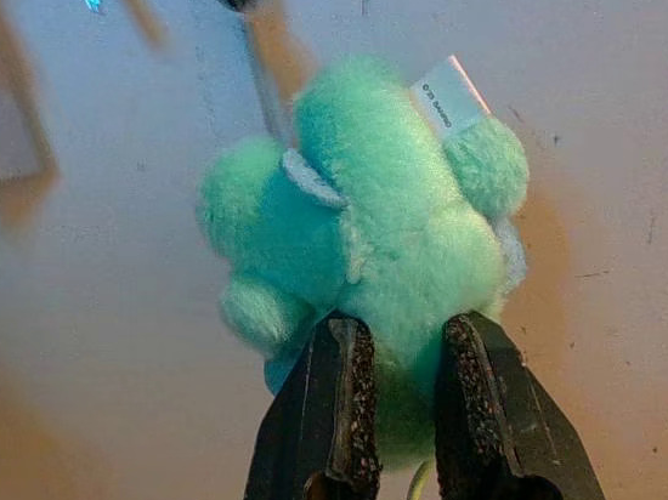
How distant is the plush keychain located at (375,236) from the spot at (368,11)? (Unit: m) 0.096 m
If I'm looking through this camera, how far away is the spot at (322,206)? (Unit: m) 0.102 m
What depth does the camera see the spot at (315,305) at? (Unit: m) 0.107 m
